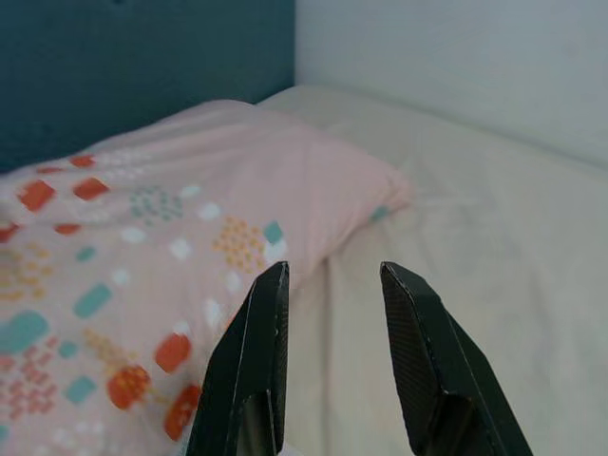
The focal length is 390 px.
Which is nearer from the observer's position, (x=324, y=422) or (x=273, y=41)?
(x=324, y=422)

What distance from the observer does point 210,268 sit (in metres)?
0.353

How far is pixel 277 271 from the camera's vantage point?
10.2 centimetres

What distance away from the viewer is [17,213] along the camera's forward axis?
1.144 feet

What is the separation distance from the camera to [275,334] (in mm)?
79

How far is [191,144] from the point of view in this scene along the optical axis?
47.2cm

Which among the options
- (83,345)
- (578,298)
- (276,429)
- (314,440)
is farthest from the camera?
(578,298)

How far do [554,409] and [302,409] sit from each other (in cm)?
25.2

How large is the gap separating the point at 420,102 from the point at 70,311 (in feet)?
2.557

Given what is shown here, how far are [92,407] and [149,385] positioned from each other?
4.0 centimetres

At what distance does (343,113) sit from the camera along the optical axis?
82.4 cm

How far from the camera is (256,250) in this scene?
38.9cm

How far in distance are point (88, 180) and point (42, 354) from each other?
0.587 feet

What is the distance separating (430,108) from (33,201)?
75.6 cm

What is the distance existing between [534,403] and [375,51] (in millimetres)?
715

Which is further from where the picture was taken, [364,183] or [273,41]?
[273,41]

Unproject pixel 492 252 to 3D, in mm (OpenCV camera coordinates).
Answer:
(263, 40, 541)

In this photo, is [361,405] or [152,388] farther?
[361,405]

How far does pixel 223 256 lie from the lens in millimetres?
366

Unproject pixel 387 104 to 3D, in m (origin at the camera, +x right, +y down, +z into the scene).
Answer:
(0.184, -0.263, 0.860)

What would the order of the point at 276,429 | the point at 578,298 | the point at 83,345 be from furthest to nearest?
the point at 578,298 → the point at 83,345 → the point at 276,429

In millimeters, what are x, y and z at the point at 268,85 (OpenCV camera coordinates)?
(-81, -309, 870)

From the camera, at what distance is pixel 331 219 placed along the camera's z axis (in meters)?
0.467
